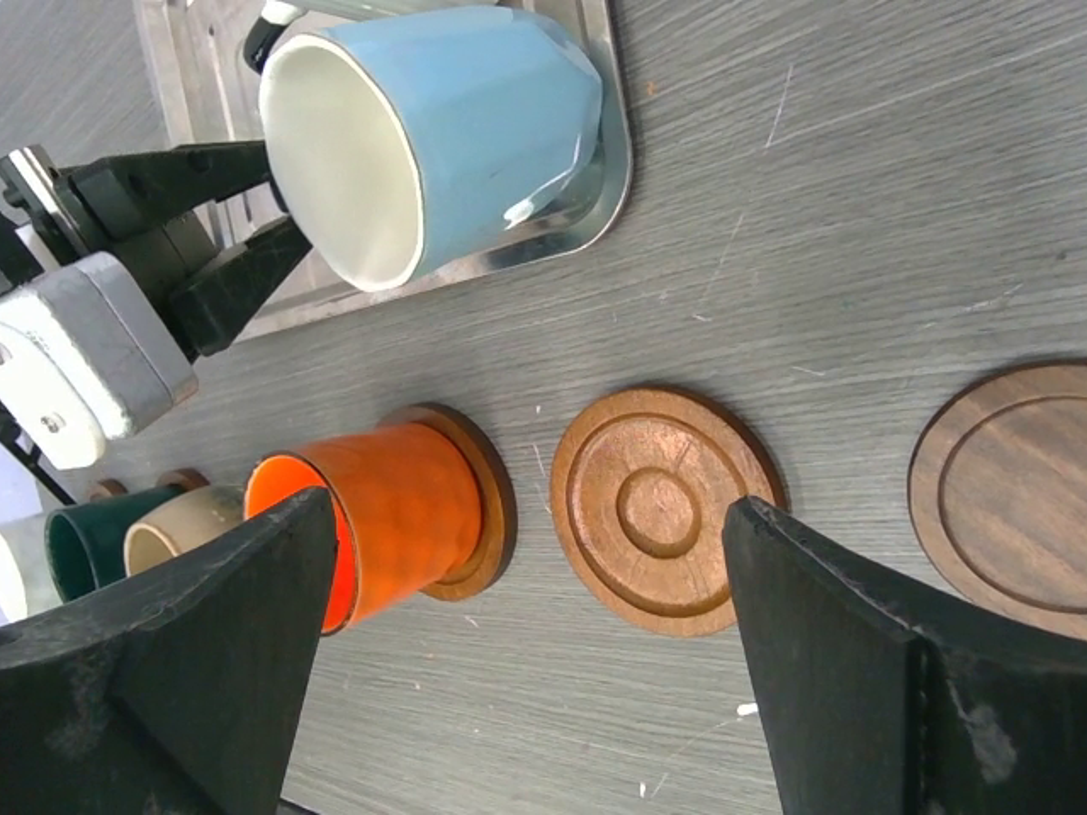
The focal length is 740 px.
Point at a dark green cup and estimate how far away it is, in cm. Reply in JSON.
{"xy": [89, 525], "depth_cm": 50.8}
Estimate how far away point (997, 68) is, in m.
0.22
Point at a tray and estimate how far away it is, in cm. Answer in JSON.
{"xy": [194, 92], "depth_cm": 47.8}
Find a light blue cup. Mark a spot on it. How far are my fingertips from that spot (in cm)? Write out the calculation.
Where the fingertips would meet: at (528, 506), depth ≈ 14.9 cm
Light blue cup: at (428, 109), depth ≈ 22.4 cm
Forward = object depth - fingertip depth = 22.4 - 14.9 = 7.5 cm
Right of the fingertips ≈ -3.2 cm
Down from the fingertips ≈ -11.2 cm
Total distance = sqrt(forward^2 + right^2 + down^2) = sqrt(7.5^2 + (-3.2)^2 + (-11.2)^2) = 13.9 cm
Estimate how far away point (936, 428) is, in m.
0.24
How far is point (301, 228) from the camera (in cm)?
26.8
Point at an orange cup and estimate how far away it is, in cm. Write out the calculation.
Position in the image: (399, 479)
Opposite edges: (344, 436), (412, 593)
Span in pixels = sqrt((412 - 344)^2 + (593 - 436)^2) = 171 px
Actual span ≈ 8.1 cm
Distance = focal length * actual span / span in pixels = 740 * 8.1 / 171 = 35.1 cm
